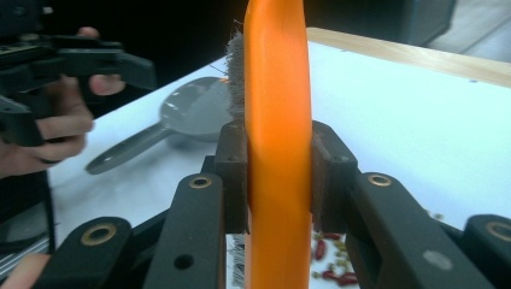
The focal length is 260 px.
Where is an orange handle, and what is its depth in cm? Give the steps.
Position in the image: (277, 83)
Opposite edges: (248, 144), (310, 144)
Size in the image = 310 − 248 = 62 px
Actual size ≈ 2.0 cm
Distance from the camera = focal length × actual size ÷ size in the image = 260 × 2.0 ÷ 62 = 8.4 cm
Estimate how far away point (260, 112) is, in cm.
7.9
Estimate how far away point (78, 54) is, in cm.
21.3
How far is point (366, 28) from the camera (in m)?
1.37
